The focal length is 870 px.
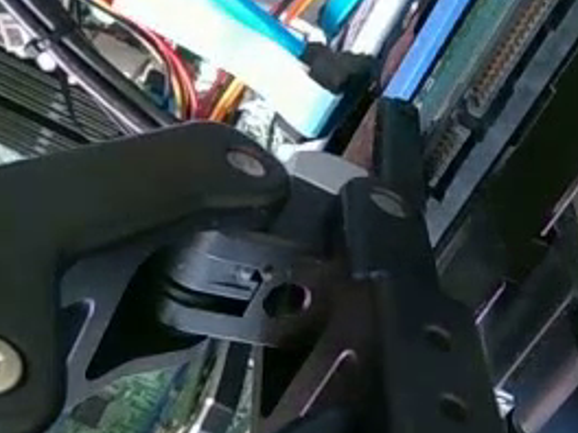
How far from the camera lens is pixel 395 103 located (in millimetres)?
153

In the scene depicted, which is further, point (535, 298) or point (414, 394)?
point (535, 298)

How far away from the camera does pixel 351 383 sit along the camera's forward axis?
89 millimetres

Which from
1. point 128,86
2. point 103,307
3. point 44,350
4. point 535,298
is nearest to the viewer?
point 44,350

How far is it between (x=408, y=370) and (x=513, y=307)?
62 millimetres

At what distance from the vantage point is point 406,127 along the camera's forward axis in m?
0.144

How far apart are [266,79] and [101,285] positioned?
49 mm

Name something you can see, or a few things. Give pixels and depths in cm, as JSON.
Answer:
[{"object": "disk", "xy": [544, 31], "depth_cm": 13.3}]

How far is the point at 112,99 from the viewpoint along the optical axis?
0.262 meters

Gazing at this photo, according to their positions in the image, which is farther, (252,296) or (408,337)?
(252,296)

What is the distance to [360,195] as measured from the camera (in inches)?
4.51

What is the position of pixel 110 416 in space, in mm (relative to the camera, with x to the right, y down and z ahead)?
(-82, 94, 416)

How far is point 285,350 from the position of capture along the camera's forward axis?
0.113 meters

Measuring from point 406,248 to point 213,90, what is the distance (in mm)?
171

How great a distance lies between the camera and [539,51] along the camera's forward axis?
134 mm

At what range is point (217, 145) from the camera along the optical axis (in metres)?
0.112

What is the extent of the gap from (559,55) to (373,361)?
0.229 feet

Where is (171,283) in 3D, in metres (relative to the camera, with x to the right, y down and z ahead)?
(-0.014, 0.008, 0.108)
